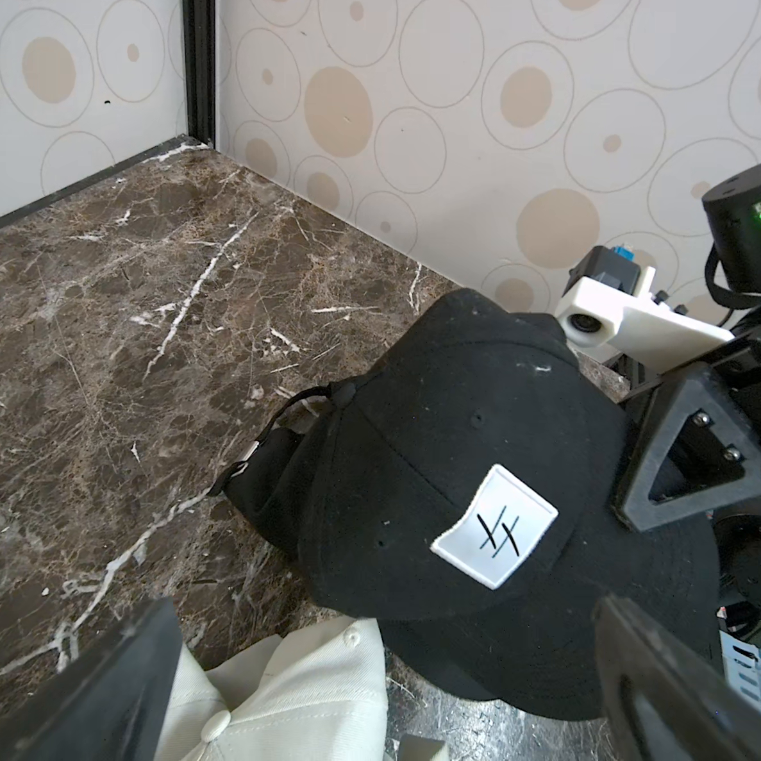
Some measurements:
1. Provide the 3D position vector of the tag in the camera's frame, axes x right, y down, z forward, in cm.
(5.0, 7.5, 20.4)
